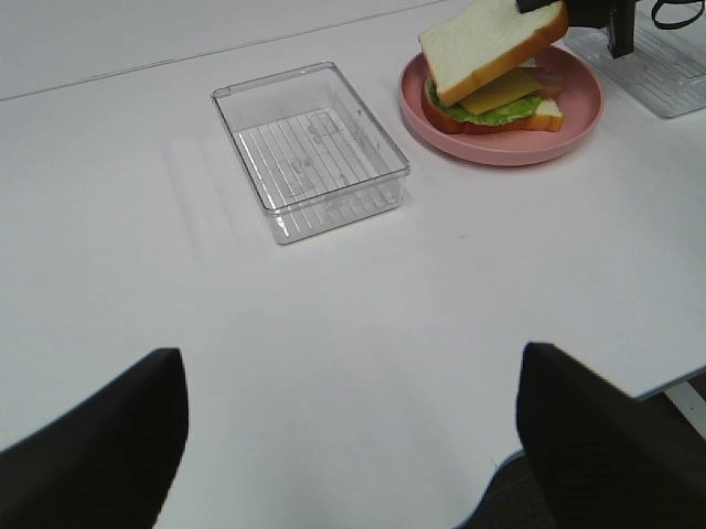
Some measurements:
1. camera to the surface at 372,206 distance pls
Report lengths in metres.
0.489 m.
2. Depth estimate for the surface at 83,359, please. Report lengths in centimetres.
40.6 cm.
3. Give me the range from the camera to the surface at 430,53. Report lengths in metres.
0.566 m.
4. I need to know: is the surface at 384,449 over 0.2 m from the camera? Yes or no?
Yes.
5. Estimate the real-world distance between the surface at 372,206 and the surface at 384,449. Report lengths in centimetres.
21.3 cm.
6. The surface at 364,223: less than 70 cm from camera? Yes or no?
Yes.
